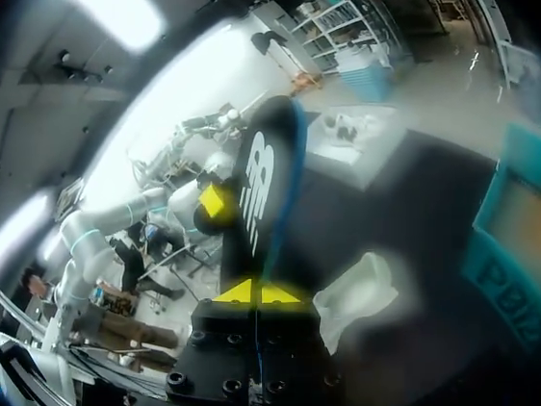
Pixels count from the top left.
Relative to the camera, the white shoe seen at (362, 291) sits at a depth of 319 mm.
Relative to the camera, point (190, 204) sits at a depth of 441 mm.
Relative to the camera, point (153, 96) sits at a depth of 3487 mm.
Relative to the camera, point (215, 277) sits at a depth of 2071 mm.
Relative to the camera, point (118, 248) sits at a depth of 2913 mm.
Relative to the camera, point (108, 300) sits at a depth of 2915 mm.
